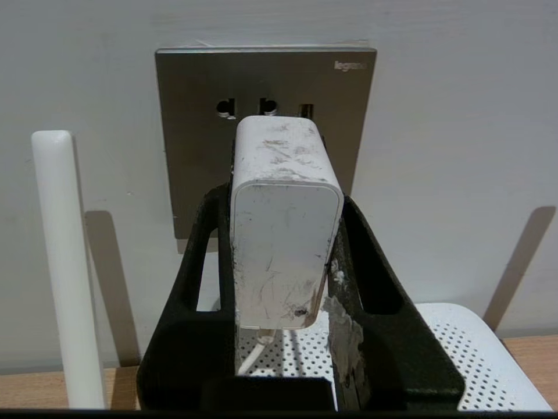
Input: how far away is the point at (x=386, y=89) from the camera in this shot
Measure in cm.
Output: 19.2 cm
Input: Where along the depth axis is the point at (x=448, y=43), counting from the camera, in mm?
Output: 187 mm
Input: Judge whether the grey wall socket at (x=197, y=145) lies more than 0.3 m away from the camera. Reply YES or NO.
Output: NO
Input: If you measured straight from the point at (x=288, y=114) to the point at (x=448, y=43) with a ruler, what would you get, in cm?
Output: 8.5 cm
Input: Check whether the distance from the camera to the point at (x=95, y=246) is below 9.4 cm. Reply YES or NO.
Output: NO
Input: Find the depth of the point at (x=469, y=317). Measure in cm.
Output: 24.7 cm
